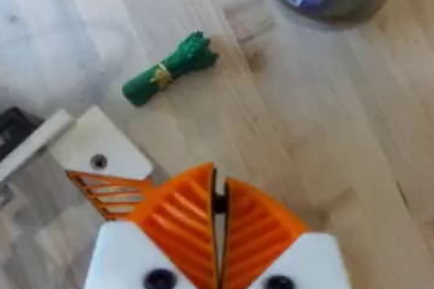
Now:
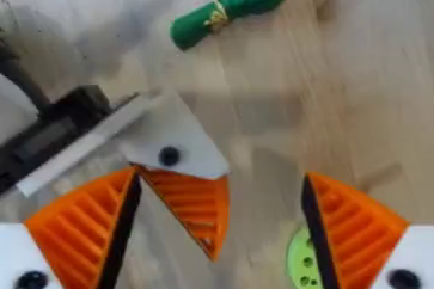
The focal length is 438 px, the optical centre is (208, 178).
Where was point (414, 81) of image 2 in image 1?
[348, 113]
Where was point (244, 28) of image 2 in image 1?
[189, 86]
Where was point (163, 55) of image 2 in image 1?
[121, 114]
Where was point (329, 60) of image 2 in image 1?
[267, 102]
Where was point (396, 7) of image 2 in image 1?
[319, 53]
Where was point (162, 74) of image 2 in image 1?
[120, 130]
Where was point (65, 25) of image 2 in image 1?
[35, 97]
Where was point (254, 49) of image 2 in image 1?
[199, 100]
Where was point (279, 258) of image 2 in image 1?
out of view
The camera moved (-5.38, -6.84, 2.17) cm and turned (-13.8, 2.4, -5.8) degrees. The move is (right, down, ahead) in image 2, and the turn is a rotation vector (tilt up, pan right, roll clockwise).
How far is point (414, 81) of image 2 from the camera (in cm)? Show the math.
Same point in image 1: (348, 113)
Lens distortion: small
Without the rotation = (348, 113) rotated by (13.8, -2.4, 5.8) degrees = (348, 16)
Shift in x = 348 - 414 = -66 px
Pixels from centre = 348 - 208 = 140 px
Depth = (focal length * move right - pixels from centre * move ahead) / shift = (438 * (-5.38) - 140 * 2.17) / (-66) = (-2356.44 - 303.8) / (-66) = -2660.24 / (-66) = 40.3 cm
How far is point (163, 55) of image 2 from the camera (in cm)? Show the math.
Same point in image 1: (121, 114)
Lens distortion: small
Without the rotation = (121, 114) rotated by (13.8, -2.4, 5.8) degrees = (108, -11)
Shift in y = -11 - 55 = -66 px
Pixels from centre = -11 - 178 = -189 px
Depth = (focal length * move down - pixels from centre * move ahead) / shift = (438 * (-6.84) - (-189) * 2.17) / (-66) = (-2995.92 - (-410.13)) / (-66) = -2585.79 / (-66) = 39.2 cm
